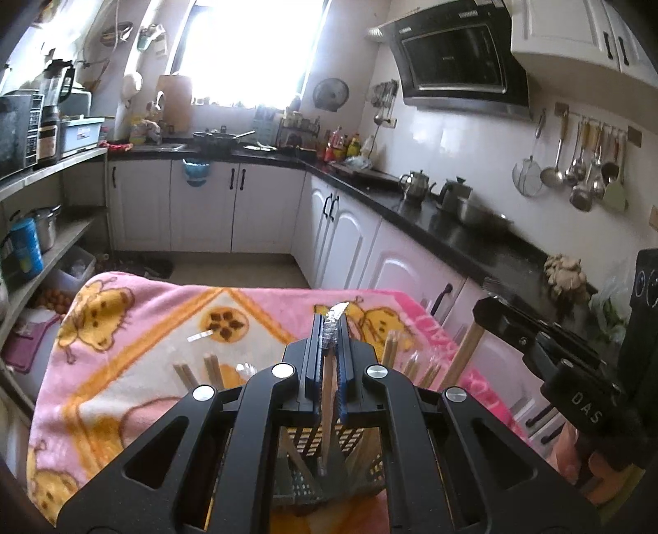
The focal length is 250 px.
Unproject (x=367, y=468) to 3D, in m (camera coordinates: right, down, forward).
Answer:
(0.038, 0.202, 0.186)

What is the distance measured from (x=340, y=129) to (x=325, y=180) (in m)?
0.652

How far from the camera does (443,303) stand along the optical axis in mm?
601

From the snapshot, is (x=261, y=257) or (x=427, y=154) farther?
(x=261, y=257)

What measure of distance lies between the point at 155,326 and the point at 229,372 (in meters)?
0.164

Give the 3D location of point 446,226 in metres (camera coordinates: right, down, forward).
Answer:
(0.386, -0.118, 0.766)

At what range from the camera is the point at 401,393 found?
68 mm

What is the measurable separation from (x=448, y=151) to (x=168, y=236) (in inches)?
67.26

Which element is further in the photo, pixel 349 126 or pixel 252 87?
pixel 349 126

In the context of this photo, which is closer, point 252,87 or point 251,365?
point 251,365

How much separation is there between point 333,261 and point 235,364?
0.877 m

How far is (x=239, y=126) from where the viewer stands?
165.1cm

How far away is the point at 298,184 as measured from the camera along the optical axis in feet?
4.968

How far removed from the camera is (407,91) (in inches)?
50.37

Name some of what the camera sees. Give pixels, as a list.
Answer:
- holder (329,460)

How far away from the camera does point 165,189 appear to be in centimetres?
119.7

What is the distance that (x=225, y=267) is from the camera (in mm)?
1500

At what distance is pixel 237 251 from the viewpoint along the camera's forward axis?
5.210 feet
